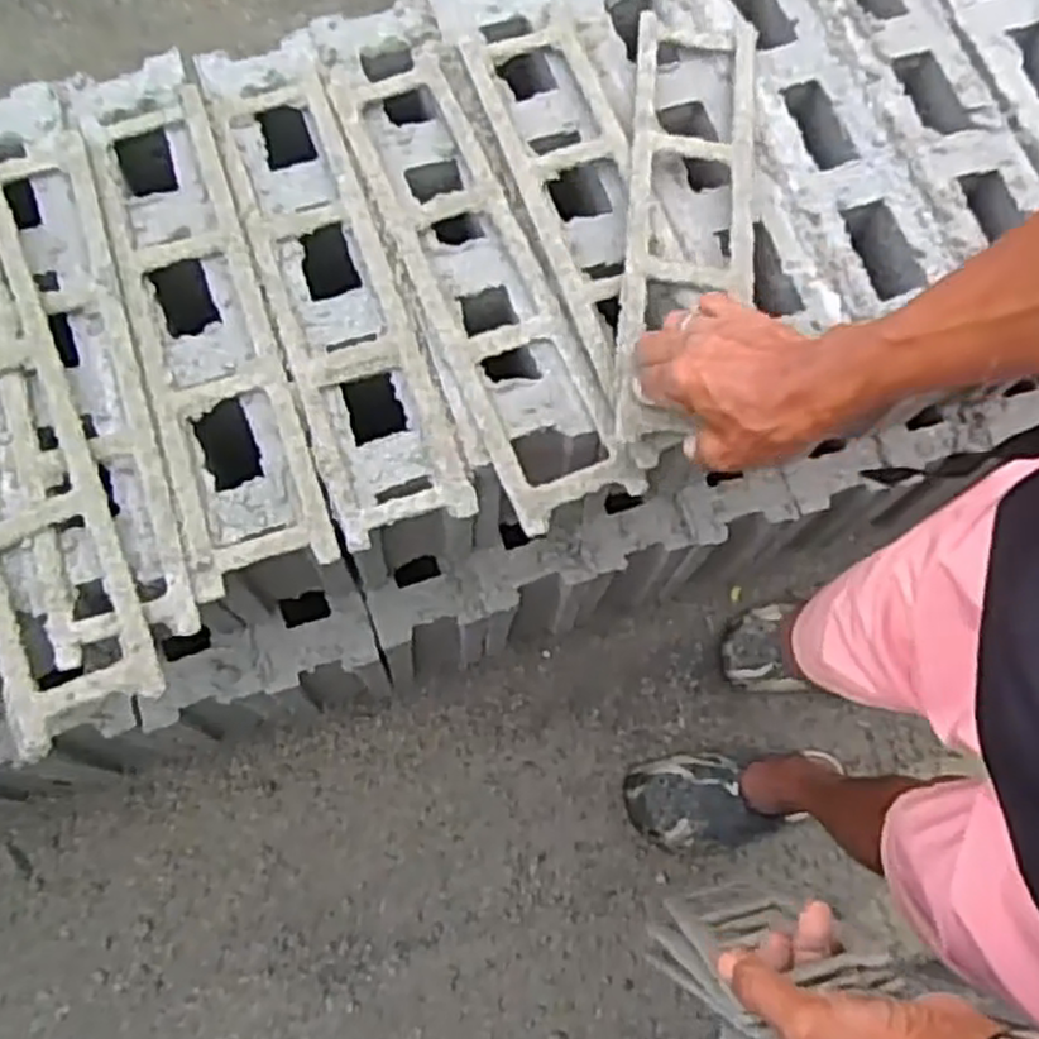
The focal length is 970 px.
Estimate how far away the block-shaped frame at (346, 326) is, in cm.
68.6
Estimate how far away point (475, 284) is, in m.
0.677
